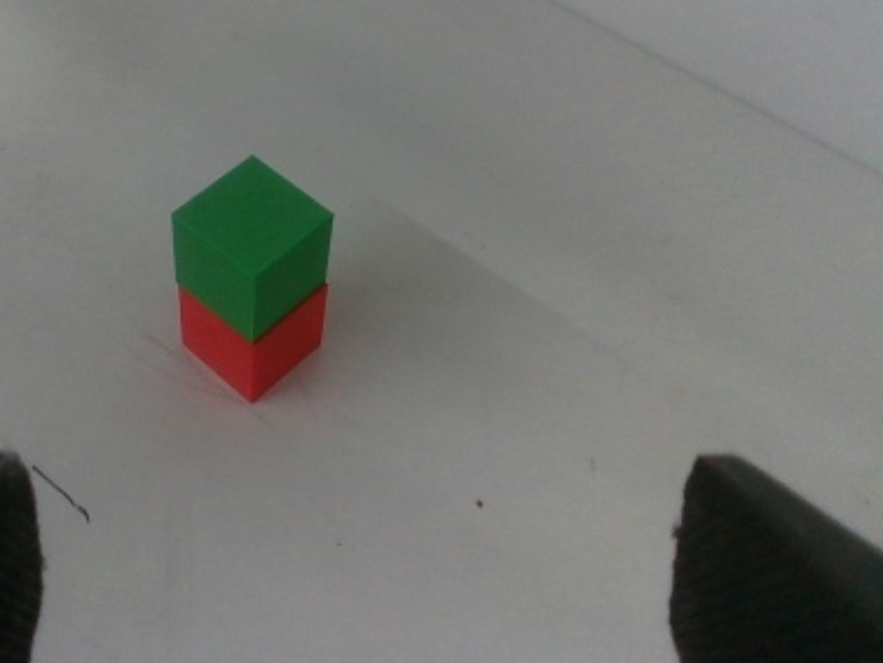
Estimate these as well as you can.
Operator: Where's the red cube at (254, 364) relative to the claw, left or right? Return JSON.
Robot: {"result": "left"}
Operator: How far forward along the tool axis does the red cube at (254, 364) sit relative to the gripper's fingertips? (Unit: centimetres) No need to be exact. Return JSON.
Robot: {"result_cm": 34}
